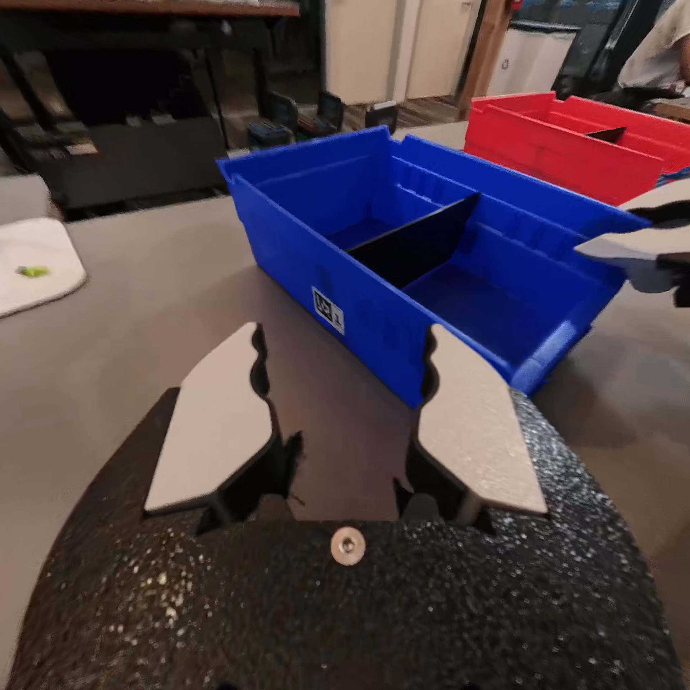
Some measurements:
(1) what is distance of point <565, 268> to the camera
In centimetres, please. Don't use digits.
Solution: twenty-six centimetres
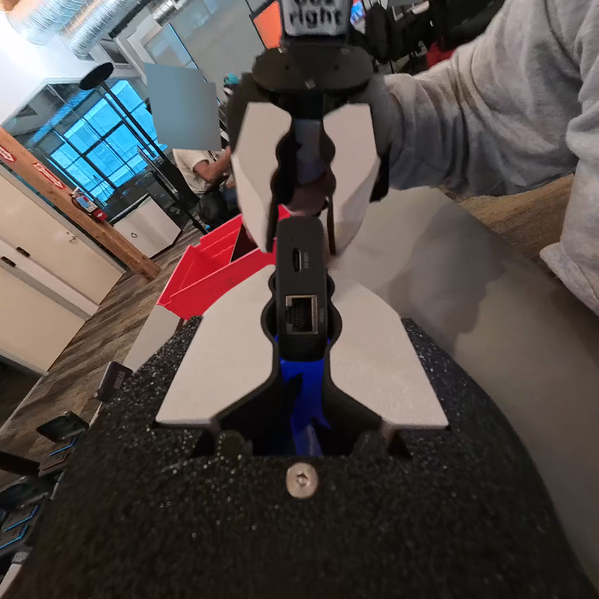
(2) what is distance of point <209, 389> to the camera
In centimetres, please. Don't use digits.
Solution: seven centimetres
